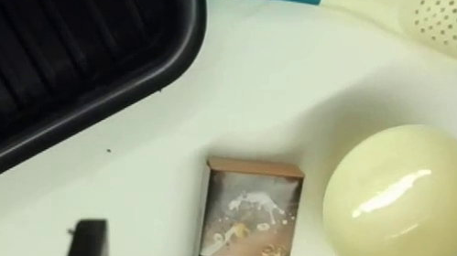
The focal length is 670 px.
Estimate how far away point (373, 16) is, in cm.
32.9
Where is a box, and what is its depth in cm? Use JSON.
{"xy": [253, 188], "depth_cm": 33.5}
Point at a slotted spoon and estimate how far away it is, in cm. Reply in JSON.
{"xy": [449, 15], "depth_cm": 32.8}
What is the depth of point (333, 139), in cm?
35.2
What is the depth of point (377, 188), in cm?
34.7
